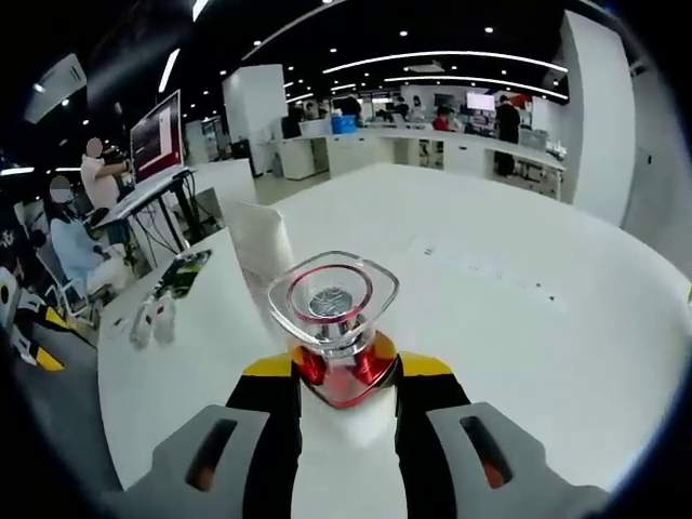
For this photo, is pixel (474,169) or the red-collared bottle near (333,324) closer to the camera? red-collared bottle near (333,324)
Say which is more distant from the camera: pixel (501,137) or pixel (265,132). pixel (265,132)
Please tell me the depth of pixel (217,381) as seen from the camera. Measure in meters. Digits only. 0.20
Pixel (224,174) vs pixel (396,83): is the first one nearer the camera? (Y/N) Y.
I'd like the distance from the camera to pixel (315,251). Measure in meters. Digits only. 0.41
